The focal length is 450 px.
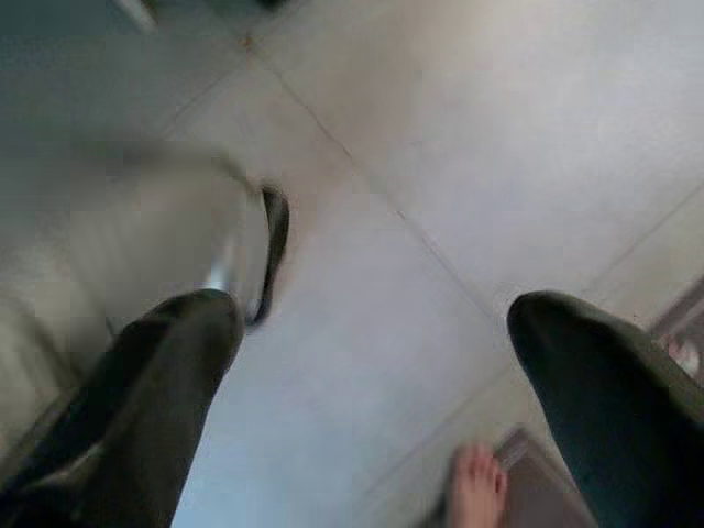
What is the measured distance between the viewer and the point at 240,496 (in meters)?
0.694

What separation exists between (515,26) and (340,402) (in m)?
0.603

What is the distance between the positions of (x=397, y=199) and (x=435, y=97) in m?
0.150

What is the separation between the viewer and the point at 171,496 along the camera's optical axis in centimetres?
7.1

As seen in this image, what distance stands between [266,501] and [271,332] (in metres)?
0.283

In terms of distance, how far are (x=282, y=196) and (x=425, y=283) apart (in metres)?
0.242

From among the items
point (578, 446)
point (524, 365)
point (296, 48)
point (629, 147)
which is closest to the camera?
point (578, 446)

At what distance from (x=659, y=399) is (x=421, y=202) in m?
0.579

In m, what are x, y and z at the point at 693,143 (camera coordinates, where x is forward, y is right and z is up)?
(0.669, 0.524, 0.173)

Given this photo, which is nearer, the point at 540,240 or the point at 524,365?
the point at 524,365

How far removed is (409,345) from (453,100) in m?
0.362

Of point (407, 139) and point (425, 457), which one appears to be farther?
point (425, 457)

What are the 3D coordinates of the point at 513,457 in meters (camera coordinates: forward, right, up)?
(0.668, 0.247, -0.305)

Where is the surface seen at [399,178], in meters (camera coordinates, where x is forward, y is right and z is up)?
(0.620, 0.068, 0.110)

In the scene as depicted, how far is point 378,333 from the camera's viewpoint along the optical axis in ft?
2.174

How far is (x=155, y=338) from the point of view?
0.072m

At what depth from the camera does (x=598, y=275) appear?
26.30 inches

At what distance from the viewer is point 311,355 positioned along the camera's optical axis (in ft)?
2.169

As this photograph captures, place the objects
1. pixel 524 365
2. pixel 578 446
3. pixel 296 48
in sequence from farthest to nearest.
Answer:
pixel 296 48
pixel 524 365
pixel 578 446

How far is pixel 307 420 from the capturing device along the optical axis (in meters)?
0.680

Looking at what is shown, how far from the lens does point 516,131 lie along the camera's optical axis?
2.084 ft

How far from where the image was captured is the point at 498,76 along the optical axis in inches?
24.47

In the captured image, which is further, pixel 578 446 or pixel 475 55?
pixel 475 55
